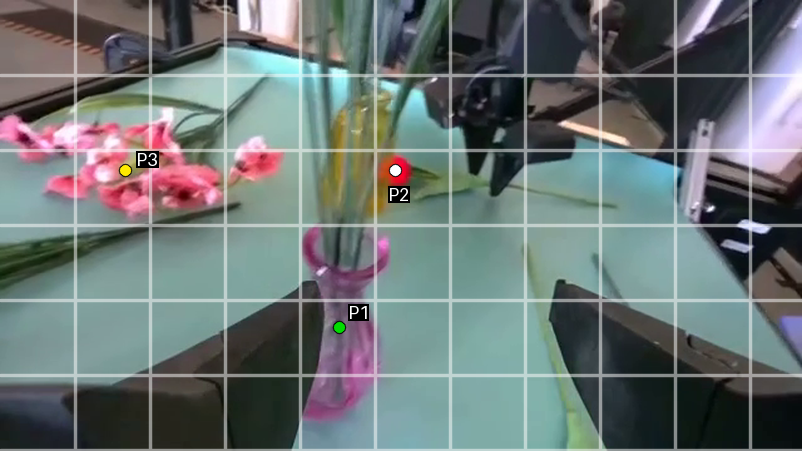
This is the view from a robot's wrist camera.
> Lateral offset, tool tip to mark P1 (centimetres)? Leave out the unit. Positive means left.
+3.9
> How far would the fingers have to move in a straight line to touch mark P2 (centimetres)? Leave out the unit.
32.5
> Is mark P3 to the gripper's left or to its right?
left
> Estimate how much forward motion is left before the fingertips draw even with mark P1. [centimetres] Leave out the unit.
5.8
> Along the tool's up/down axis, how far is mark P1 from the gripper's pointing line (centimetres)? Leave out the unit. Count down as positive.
+4.7
